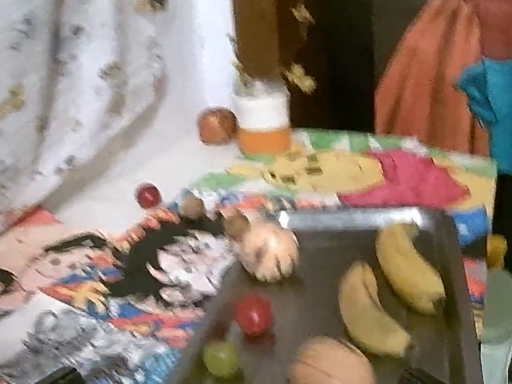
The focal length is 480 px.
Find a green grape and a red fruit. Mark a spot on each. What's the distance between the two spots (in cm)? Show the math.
Green grape: at (221, 358), depth ≈ 32.1 cm
Red fruit: at (253, 315), depth ≈ 35.7 cm
Offset across the image ≈ 3.3 cm
Depth offset = 35.7 − 32.1 = 3.6 cm
Straight-line distance = √(offset across the image² + depth offset²) = √(3.3² + 3.6²) = 4.9 cm
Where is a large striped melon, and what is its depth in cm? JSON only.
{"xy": [331, 381], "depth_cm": 25.5}
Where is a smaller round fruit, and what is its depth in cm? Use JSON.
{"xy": [269, 250], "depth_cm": 40.5}
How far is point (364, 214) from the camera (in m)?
0.489
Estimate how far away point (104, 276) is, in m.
0.458
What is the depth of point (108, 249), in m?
0.503
